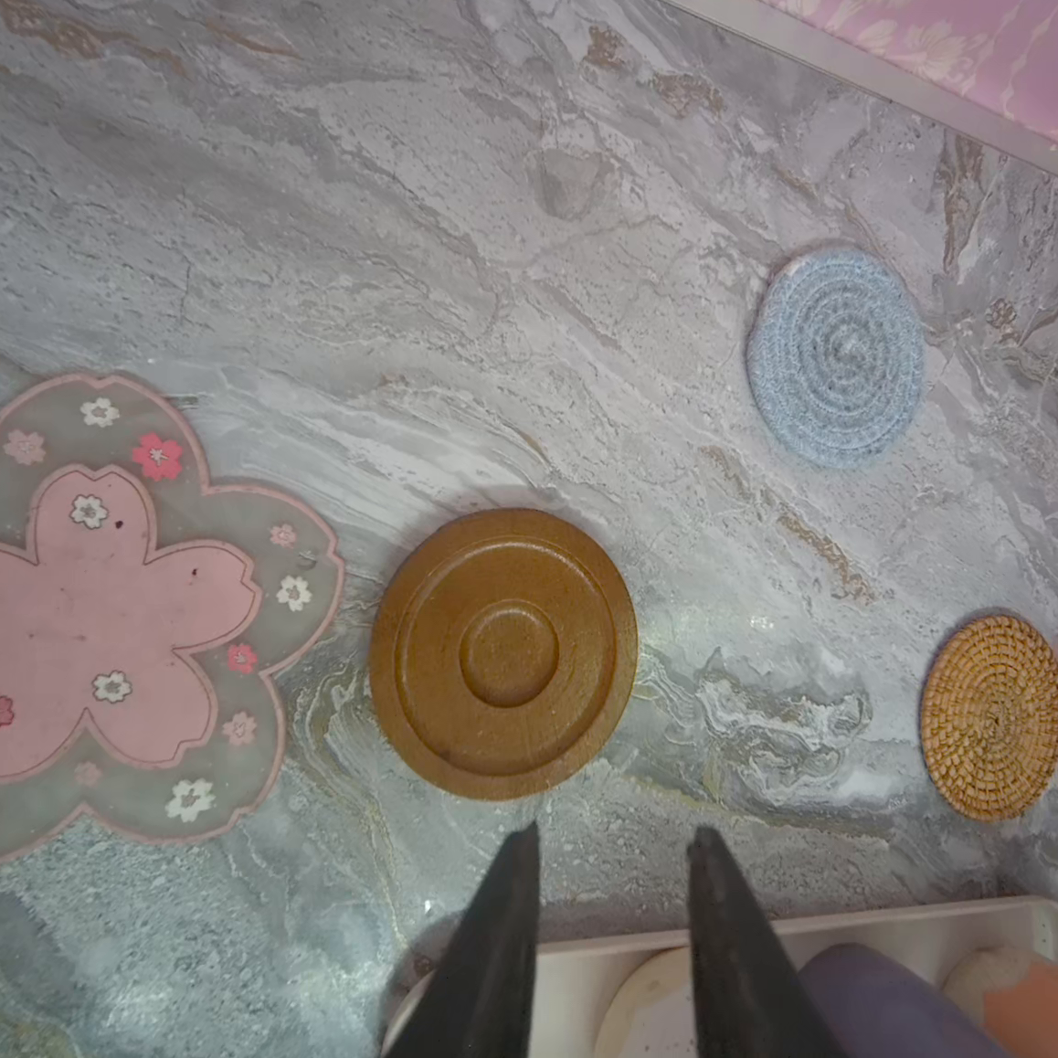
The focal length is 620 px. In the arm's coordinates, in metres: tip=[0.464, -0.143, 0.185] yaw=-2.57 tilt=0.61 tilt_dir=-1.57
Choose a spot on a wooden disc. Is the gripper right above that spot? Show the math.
Wooden disc: pixel (502, 652)
Where the gripper would land: (465, 660)
Gap right in the image ~ 0.015 m
Gap up in the image ~ 0.001 m
Image right, in the arm's axes = (cos(yaw), sin(yaw)) = (cos(-2.57), sin(-2.57)) = (-0.841, -0.541)
Image up, in the arm's axes = (-sin(yaw), cos(yaw)) = (0.541, -0.841)
Move = gap right * image right + gap up * image up = 0.015 * (-0.841, -0.541) + 0.001 * (0.541, -0.841) = (-0.012, -0.009) m
New position = tip + move = (0.464, -0.143) + (-0.012, -0.009) = (0.452, -0.152) m
Distance to move = sqrt((-0.012)**2 + (-0.009)**2) = 0.015 m
Lined up (within 0.02 m)? 0.015 < 0.02, so yes
